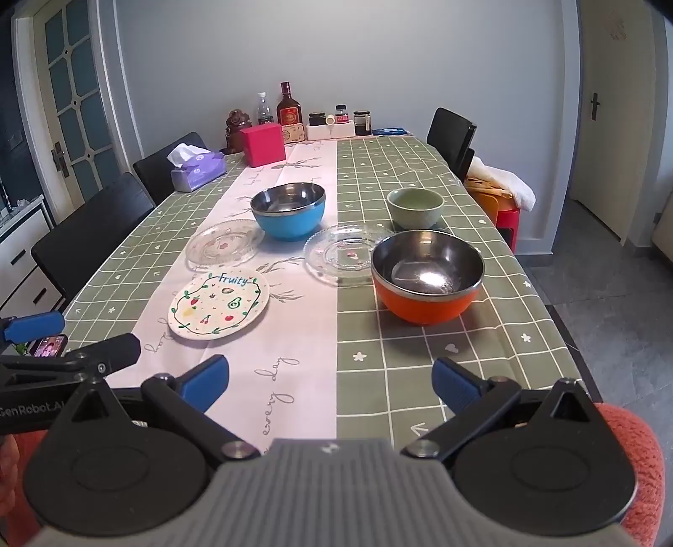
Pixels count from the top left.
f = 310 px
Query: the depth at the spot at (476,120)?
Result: 114.0 centimetres
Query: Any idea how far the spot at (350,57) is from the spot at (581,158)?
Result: 238.6 centimetres
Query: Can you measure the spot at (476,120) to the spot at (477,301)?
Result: 115.7 centimetres
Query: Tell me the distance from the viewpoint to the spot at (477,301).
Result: 36.8 centimetres
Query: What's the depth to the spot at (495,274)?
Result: 40.8 centimetres
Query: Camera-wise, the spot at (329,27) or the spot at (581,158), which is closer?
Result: The spot at (329,27)
